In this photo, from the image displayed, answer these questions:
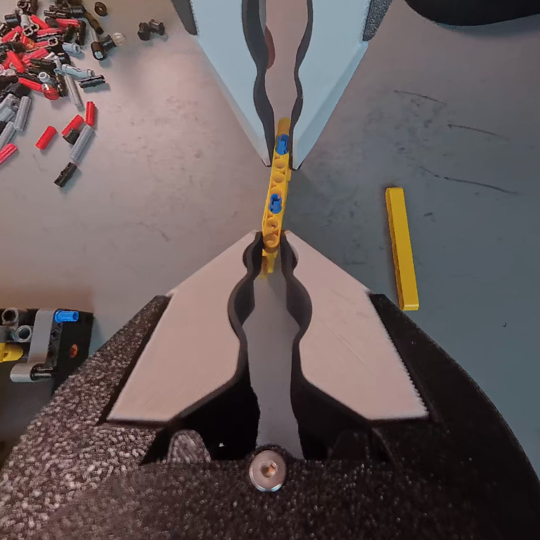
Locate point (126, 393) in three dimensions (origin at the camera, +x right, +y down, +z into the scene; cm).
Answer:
(-3.0, 2.6, 6.9)

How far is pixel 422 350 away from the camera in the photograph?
0.078 m

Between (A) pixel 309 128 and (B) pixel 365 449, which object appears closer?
(B) pixel 365 449

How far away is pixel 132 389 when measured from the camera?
0.229 feet

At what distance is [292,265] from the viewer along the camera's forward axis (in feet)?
0.404

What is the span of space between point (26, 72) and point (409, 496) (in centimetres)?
29.4

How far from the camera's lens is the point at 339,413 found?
0.066 metres

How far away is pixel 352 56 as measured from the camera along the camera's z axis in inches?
4.58

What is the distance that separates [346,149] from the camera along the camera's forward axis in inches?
7.77

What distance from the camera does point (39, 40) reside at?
0.219 m

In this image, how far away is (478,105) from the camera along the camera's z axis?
201mm

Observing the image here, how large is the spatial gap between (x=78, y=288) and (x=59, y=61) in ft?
0.506

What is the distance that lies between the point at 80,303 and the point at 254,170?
12.6cm

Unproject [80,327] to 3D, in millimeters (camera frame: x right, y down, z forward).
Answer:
(-97, 30, 168)

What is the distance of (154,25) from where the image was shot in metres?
0.216

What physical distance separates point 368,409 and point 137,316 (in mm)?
64

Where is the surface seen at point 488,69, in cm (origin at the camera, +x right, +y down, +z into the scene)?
(14.5, -13.2, 20.6)

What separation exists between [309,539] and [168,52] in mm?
265

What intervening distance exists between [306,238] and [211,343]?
11.7 centimetres
